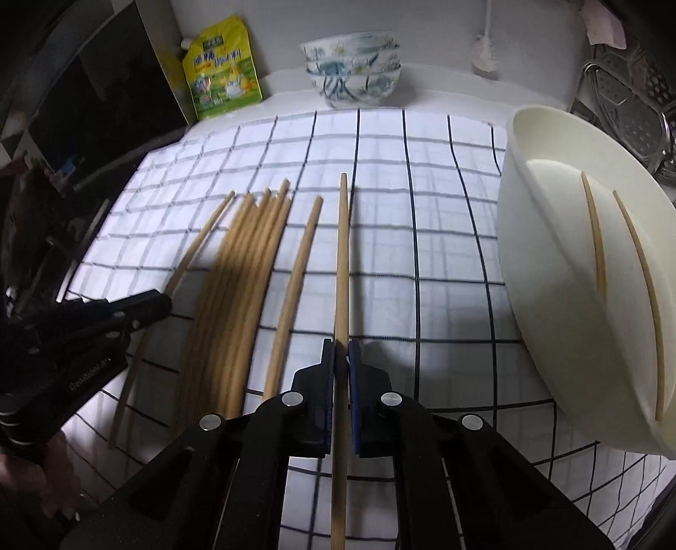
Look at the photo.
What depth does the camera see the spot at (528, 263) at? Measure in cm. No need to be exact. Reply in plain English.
Seen from the camera, the spot at (528, 263) lies at a depth of 10 cm.
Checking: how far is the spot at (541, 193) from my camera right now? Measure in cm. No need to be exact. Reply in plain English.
The spot at (541, 193) has a depth from the camera of 8 cm.
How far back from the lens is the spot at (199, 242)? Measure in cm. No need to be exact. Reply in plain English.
The camera is separated from the spot at (199, 242) by 19 cm.
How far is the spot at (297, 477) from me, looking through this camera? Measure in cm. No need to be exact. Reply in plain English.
The depth of the spot at (297, 477) is 11 cm.
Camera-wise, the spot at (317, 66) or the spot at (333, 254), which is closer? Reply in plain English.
Of the spot at (317, 66) and the spot at (333, 254), the camera is closer to the spot at (333, 254).
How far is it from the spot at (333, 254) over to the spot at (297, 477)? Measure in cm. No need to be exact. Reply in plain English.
The spot at (297, 477) lies at a distance from the spot at (333, 254) of about 14 cm.
